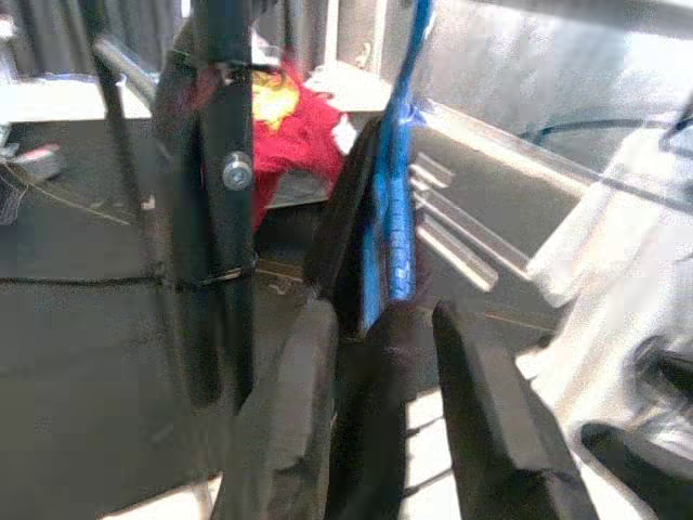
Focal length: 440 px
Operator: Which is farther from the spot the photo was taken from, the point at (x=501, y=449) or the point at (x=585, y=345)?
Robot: Probably the point at (x=585, y=345).
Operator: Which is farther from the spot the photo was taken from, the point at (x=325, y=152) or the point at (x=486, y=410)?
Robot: Probably the point at (x=325, y=152).
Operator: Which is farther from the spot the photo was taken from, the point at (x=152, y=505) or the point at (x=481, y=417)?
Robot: Probably the point at (x=152, y=505).
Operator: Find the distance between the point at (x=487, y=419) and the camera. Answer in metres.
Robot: It's about 0.070 meters away.
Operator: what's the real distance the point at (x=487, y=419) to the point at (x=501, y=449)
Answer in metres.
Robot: That's roughly 0.005 meters.
